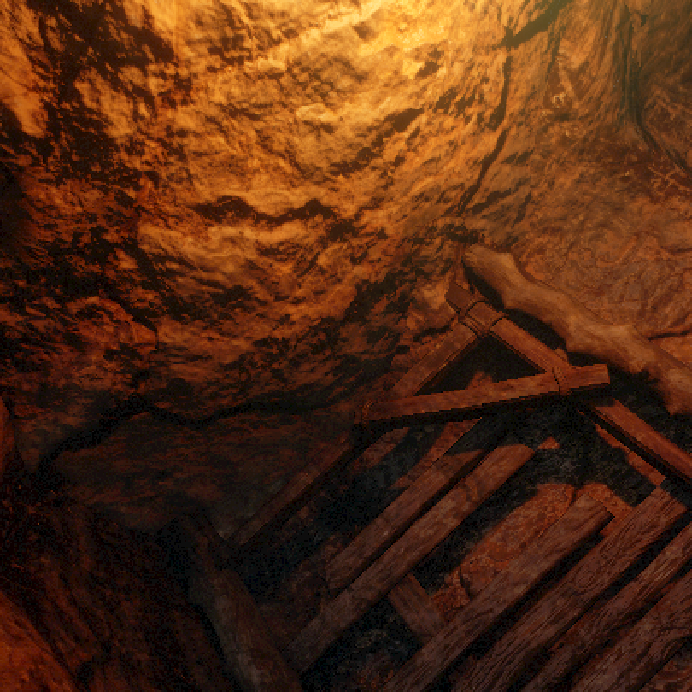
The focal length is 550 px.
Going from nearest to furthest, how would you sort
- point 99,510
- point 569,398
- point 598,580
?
point 598,580
point 569,398
point 99,510

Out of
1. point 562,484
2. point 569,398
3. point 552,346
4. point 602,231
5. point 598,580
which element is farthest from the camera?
point 602,231

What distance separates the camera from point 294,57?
333 cm

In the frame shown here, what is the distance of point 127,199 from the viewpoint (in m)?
3.31

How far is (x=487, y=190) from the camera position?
186 inches

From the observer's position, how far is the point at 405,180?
4094 mm

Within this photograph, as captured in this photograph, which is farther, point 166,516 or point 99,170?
point 166,516

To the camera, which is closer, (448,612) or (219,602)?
(448,612)

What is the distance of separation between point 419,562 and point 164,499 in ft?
7.04

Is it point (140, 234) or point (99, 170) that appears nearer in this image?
point (99, 170)

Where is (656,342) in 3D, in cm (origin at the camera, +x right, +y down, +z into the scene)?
(259, -3, 429)

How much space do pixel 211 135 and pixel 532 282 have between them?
2.57 metres

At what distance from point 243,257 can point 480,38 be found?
219cm

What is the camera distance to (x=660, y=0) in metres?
4.49

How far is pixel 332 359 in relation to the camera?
184 inches

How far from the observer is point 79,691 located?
103 inches

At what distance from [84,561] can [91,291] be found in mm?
1775

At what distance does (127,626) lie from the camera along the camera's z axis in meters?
3.61

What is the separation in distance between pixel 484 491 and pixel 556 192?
9.16ft

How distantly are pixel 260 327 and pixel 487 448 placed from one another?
1.90m

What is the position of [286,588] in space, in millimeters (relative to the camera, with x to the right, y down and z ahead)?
(-516, 2140, 4662)

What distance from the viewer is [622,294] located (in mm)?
4683

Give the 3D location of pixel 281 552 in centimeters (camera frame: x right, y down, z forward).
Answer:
(-59, 193, 497)
